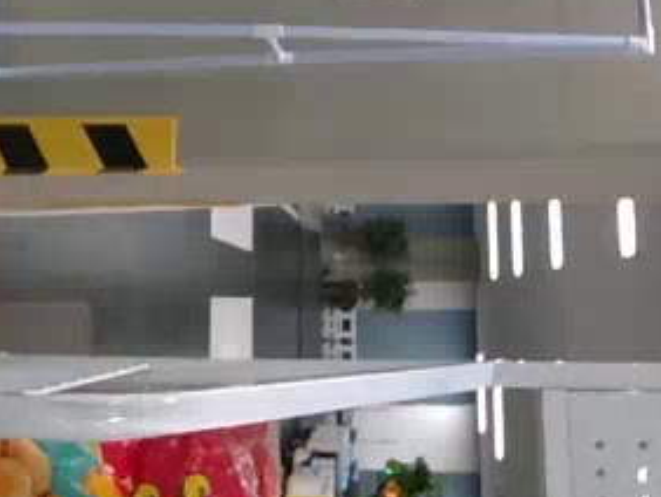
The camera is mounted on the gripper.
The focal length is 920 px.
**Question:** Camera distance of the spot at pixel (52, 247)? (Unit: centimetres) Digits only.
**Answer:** 278

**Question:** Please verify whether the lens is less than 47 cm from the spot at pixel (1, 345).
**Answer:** No

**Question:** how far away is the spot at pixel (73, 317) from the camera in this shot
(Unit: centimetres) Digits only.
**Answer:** 125

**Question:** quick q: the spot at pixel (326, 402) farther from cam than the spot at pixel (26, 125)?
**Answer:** No

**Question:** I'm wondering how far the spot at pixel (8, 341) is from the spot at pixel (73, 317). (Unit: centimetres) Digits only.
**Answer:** 22

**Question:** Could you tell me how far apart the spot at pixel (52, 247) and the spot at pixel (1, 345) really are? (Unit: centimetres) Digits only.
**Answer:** 184

